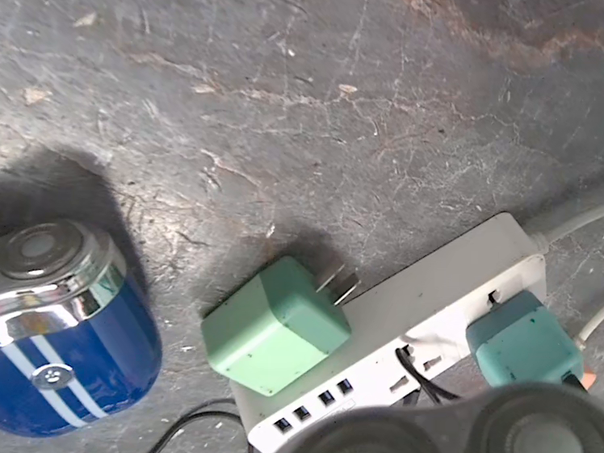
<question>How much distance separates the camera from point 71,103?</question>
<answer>I'd estimate 0.176 m.</answer>
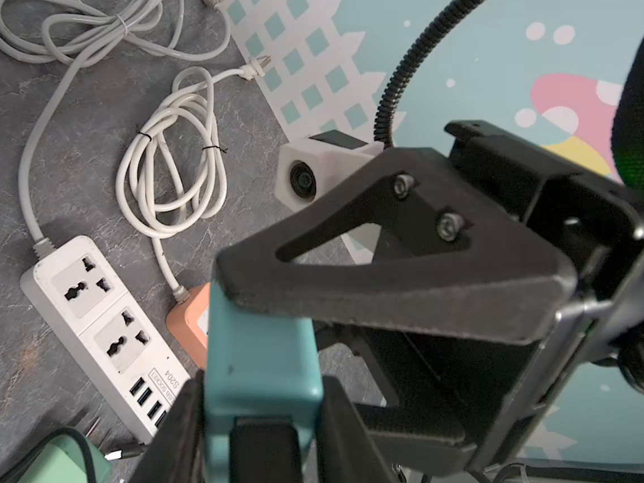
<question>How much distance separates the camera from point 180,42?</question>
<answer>I'd estimate 0.441 m.</answer>
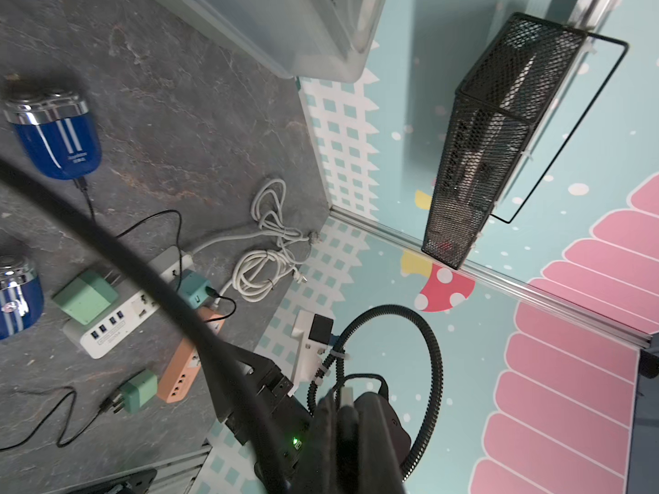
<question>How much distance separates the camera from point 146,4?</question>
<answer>I'd estimate 0.323 m.</answer>
